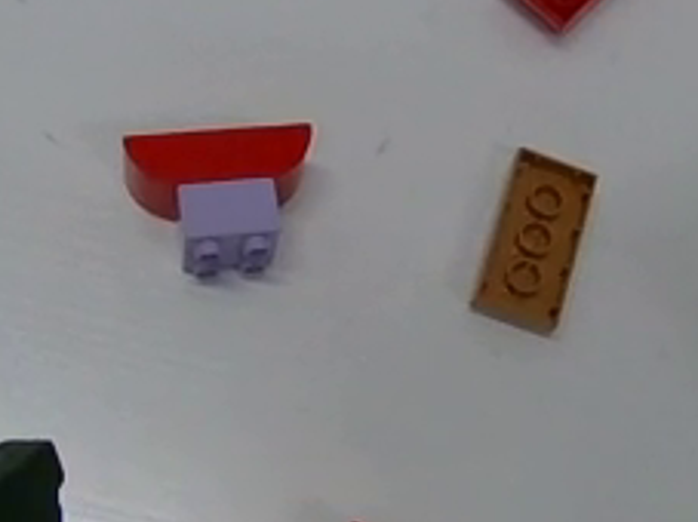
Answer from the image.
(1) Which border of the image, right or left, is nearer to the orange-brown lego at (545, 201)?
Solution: right
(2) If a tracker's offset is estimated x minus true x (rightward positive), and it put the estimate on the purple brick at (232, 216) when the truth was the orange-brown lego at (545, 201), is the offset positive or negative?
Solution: negative
